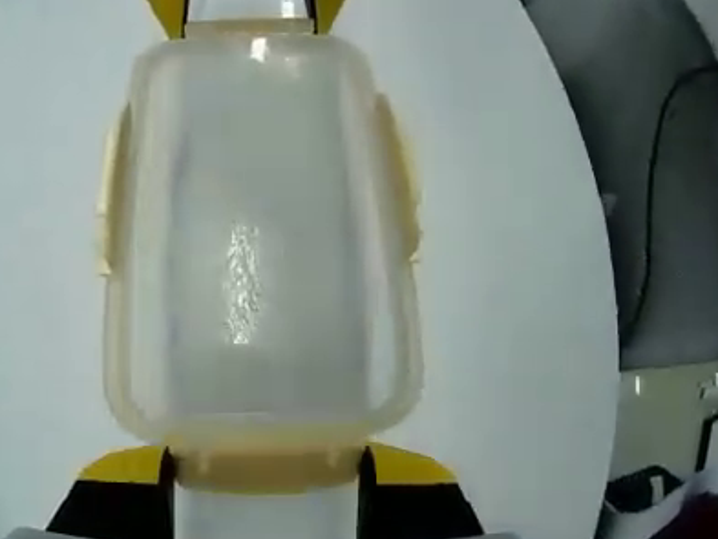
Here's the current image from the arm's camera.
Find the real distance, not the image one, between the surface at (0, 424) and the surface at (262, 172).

About 24.8 cm, straight-line.

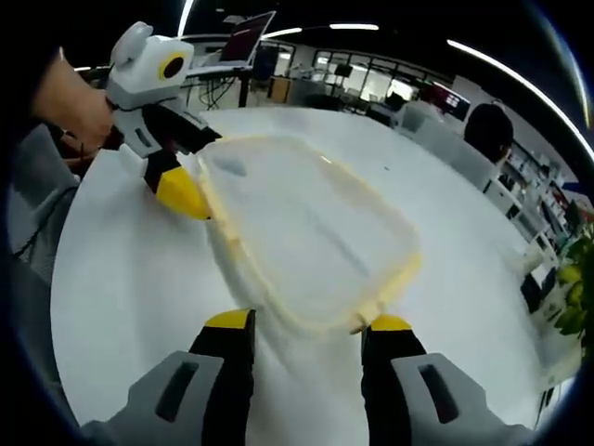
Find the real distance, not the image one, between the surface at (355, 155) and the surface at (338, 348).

About 37.4 cm, straight-line.

